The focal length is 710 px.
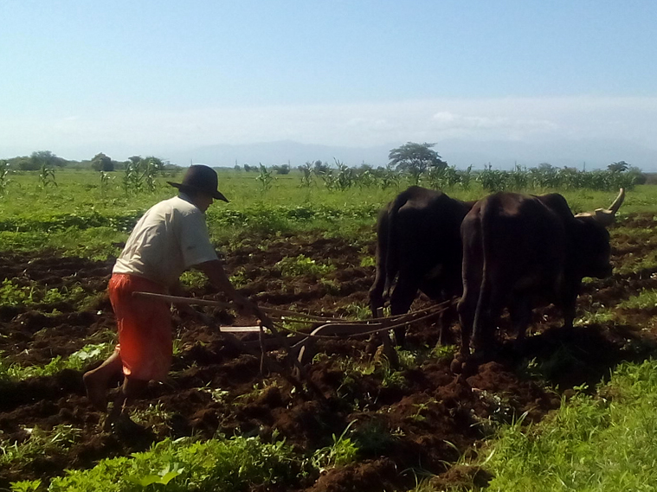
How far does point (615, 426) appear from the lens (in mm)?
5189

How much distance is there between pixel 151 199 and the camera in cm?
2340

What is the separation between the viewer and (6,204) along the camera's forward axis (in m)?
20.2

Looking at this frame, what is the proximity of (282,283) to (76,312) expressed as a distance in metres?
3.09

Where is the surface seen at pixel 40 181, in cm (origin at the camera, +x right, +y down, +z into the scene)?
(-1364, -307, 3334)

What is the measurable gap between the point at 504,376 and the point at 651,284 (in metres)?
5.25

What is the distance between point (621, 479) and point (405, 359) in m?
3.36

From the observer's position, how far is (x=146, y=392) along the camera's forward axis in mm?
6142

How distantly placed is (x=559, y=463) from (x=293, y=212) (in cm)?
1452

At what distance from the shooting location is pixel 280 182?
42470 millimetres

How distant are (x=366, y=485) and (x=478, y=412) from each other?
64.9 inches

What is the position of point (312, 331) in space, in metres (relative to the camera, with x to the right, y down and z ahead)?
(-0.14, 0.76, 6.28)

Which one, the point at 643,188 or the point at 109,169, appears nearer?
the point at 643,188

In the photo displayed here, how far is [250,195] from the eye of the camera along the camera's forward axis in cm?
2734

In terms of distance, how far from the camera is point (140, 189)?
27.7 meters

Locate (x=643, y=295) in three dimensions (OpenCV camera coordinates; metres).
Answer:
(4.36, 0.68, 9.86)

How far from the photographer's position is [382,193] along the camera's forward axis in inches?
1098

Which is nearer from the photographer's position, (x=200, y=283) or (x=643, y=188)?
(x=200, y=283)

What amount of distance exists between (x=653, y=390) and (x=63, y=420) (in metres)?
4.88

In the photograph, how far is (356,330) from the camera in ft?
21.3

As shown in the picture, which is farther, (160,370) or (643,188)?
(643,188)

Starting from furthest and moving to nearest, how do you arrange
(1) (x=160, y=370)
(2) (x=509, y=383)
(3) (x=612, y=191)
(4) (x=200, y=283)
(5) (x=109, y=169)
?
(5) (x=109, y=169) → (3) (x=612, y=191) → (4) (x=200, y=283) → (2) (x=509, y=383) → (1) (x=160, y=370)

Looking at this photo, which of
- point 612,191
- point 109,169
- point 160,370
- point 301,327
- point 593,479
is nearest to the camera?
point 593,479
